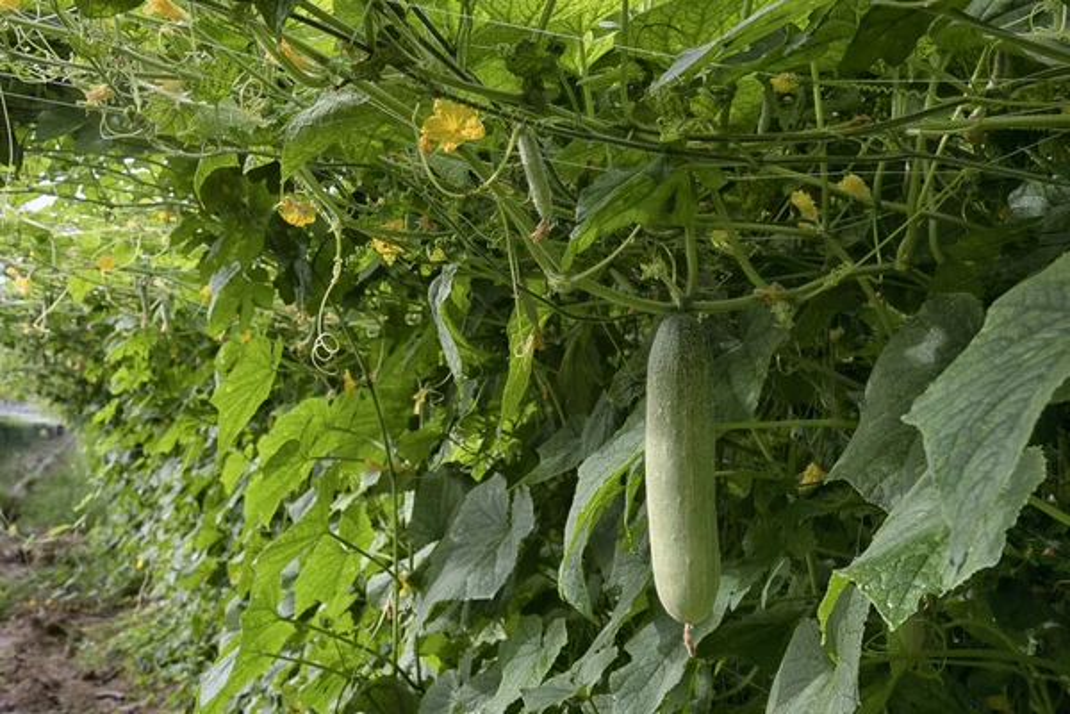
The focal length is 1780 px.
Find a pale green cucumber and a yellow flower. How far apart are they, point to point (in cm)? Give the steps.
Pale green cucumber: pixel (682, 468), depth ≈ 118.4 cm
Yellow flower: pixel (452, 125), depth ≈ 122.6 cm
Difference across the image ≈ 28.1 cm
Depth difference = 122.6 − 118.4 = 4.2 cm
Distance = √(difference across the image² + depth difference²) = √(28.1² + 4.2²) = 28.4 cm
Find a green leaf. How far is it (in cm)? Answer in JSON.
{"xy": [896, 393], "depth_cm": 123.3}
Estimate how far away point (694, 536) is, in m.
1.16
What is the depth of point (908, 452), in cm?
121.7
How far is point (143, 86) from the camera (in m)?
1.59
